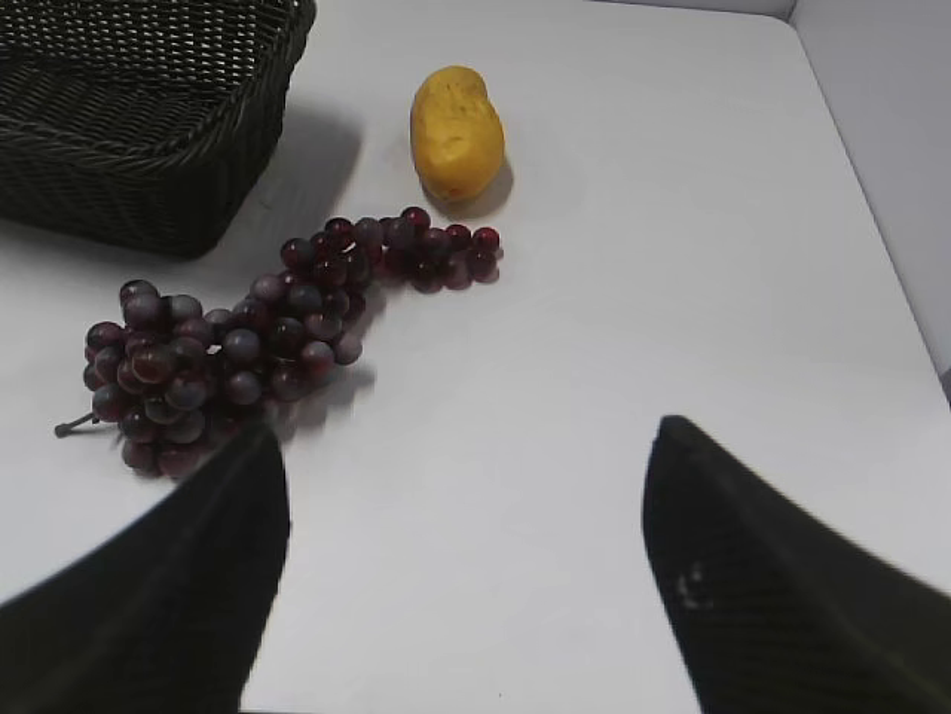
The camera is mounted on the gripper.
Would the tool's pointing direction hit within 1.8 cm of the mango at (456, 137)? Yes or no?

yes

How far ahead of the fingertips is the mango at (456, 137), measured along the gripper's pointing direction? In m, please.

0.369 m

